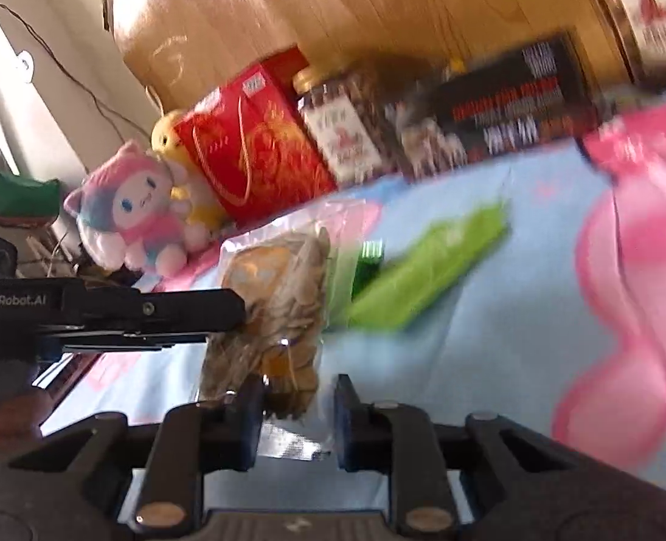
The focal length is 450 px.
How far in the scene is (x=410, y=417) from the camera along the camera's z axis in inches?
3.57

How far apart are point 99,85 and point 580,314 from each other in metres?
0.979

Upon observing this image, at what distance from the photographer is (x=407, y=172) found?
42.4 cm

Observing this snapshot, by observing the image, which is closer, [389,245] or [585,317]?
[585,317]

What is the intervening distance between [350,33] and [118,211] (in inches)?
15.74

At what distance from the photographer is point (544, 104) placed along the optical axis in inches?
12.24

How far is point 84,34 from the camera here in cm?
75.5

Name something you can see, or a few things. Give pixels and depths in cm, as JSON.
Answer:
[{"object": "nut jar", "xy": [342, 124], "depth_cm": 49.0}, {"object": "red gift box", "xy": [258, 160], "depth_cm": 58.7}]

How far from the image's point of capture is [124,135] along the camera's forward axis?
0.860 m

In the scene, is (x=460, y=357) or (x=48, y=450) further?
(x=460, y=357)

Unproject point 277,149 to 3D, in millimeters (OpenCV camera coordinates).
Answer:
(-70, -155, 564)

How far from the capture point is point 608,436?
0.117 metres

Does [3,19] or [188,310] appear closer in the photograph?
[188,310]

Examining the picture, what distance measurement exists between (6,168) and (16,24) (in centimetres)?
42.9

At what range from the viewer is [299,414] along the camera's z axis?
5.29 inches

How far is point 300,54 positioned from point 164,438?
580 mm

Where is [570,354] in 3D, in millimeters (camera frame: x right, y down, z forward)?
(90, 31, 152)

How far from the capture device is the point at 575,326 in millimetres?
161
